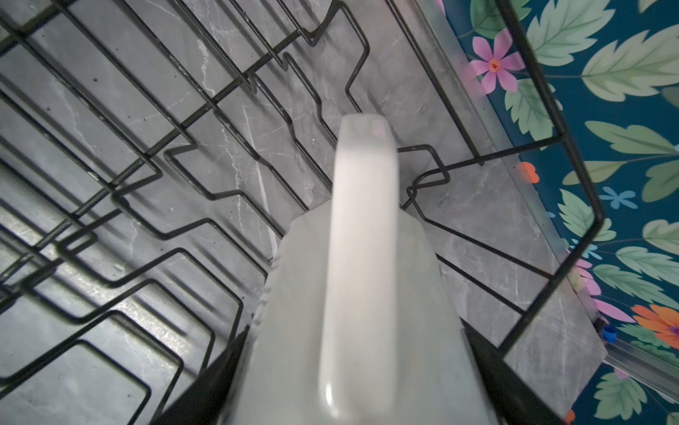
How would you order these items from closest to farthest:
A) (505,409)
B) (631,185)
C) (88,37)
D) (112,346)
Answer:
(505,409) < (88,37) < (112,346) < (631,185)

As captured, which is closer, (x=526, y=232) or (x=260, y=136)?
(x=260, y=136)

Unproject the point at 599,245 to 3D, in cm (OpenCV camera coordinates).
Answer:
(29.8, 4.7, 29.1)

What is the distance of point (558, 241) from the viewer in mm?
325

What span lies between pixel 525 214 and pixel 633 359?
31.3 centimetres

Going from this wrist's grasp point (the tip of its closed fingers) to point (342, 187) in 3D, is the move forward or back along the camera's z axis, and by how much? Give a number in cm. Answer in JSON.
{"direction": "back", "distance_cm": 2.4}

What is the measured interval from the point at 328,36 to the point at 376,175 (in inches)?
6.76

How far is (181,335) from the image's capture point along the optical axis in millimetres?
182

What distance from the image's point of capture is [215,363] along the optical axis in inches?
2.85

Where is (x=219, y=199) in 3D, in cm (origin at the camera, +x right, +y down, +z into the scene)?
(-10.3, -0.4, 18.0)

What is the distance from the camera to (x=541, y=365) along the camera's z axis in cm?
31.8

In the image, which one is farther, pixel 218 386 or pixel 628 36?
pixel 628 36

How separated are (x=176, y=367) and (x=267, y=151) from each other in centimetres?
17.1

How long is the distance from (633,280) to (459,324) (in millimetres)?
362

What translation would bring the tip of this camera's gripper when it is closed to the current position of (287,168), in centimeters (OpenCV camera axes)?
(-5.4, -7.8, 9.8)

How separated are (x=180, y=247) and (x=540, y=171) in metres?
0.371

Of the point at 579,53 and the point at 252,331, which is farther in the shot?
the point at 579,53

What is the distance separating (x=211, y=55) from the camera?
0.168 m

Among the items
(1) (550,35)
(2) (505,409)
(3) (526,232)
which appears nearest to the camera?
(2) (505,409)

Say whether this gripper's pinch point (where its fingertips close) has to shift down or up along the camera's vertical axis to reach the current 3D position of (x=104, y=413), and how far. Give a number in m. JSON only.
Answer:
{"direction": "down", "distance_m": 0.090}

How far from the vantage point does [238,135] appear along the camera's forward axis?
0.588 feet

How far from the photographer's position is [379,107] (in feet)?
0.692

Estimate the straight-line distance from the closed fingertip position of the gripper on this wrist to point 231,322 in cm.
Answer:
14.4

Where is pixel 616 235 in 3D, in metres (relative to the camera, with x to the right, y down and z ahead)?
(0.290, 0.032, 0.264)

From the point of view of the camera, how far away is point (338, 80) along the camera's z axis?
0.198m

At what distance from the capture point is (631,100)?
0.183 metres

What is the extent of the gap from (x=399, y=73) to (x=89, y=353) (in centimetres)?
31.0
